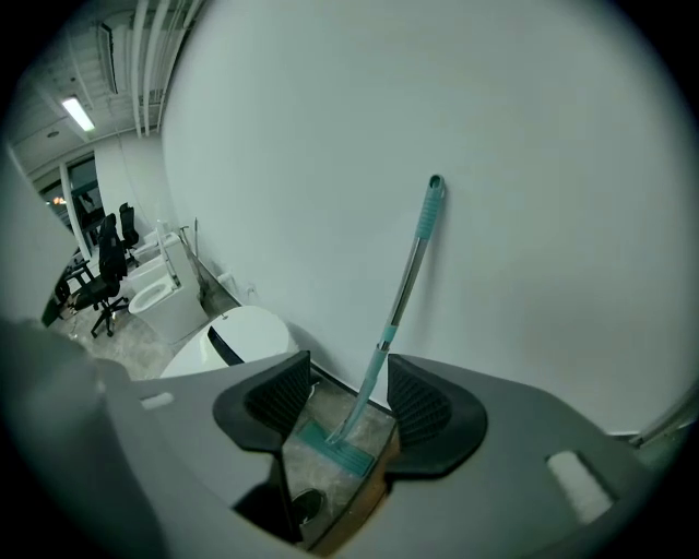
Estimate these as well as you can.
- how far past the spot at (260,348) is the spot at (212,269), depth-wise
Use millimetres.
- Approx. 826 mm.
- how far past the handle near (406,274) is the spot at (312,335), depth-wise
Use millimetres.
- Approx. 378 mm.
- how far past the spot at (458,178) is the spot at (259,188), depth-wise
Use millimetres.
- Approx. 258 mm.
- The spot at (407,120) and the handle near (406,274): distance? Use millimetres.
- Approx. 243 mm.
